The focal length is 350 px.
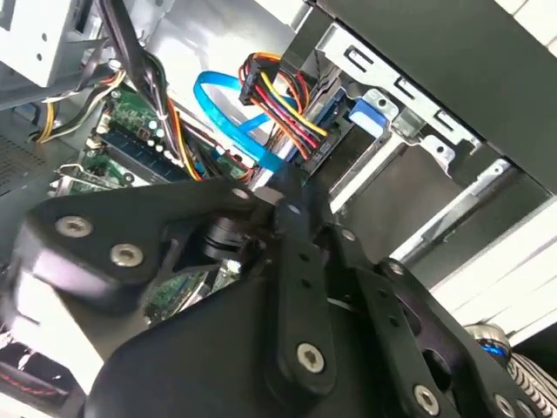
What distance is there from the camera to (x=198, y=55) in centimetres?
30.9

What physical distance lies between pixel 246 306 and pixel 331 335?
20 millimetres

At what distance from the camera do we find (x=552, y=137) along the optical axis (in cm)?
13.9

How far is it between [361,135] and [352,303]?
0.097 metres

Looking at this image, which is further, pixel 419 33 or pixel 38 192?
pixel 38 192

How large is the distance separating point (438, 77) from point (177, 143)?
197mm

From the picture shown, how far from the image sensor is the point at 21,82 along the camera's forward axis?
204 millimetres

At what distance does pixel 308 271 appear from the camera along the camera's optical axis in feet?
0.294

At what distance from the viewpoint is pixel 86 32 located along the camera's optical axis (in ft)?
0.954

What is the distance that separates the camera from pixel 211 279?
335 mm

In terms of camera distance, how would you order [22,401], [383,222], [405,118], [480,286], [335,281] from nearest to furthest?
1. [335,281]
2. [405,118]
3. [383,222]
4. [22,401]
5. [480,286]

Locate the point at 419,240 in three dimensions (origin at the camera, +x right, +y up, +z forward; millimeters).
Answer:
(73, -18, 176)

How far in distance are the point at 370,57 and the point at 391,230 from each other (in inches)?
5.41

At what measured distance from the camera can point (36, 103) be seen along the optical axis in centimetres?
34.0

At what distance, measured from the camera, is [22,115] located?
348 mm

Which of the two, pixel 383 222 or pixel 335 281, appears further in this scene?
pixel 383 222

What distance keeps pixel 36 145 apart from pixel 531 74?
391 millimetres

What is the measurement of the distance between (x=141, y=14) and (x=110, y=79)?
73 mm

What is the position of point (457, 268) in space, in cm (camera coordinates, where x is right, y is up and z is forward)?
(9.1, -3.1, 17.3)

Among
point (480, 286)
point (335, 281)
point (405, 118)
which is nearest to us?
point (335, 281)

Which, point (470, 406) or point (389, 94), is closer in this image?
point (470, 406)

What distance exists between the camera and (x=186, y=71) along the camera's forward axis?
318mm

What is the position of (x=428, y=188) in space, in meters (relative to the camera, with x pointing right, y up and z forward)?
(0.093, 0.011, 0.211)
